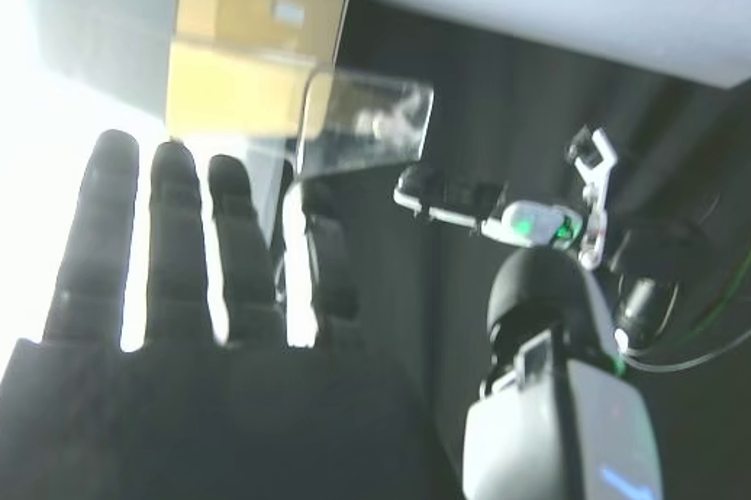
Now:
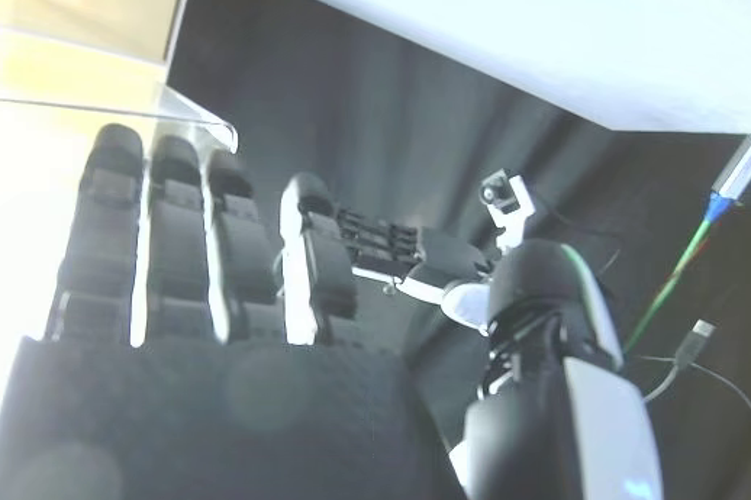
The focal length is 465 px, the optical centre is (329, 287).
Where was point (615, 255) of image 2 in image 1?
[747, 220]
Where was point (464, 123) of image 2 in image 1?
[570, 98]
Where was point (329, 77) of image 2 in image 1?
[438, 70]
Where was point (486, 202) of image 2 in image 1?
[571, 158]
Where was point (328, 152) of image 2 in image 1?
[439, 139]
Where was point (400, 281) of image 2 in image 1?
[484, 223]
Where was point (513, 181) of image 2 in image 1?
[595, 136]
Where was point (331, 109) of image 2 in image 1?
[440, 99]
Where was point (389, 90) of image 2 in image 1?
[494, 75]
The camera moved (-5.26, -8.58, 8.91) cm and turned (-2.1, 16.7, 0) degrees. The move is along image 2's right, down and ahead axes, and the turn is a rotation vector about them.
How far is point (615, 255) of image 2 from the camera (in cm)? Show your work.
In image 1: (747, 220)
Lens distortion: too large to triangulate
Depth by eye ≈ 81.2 cm
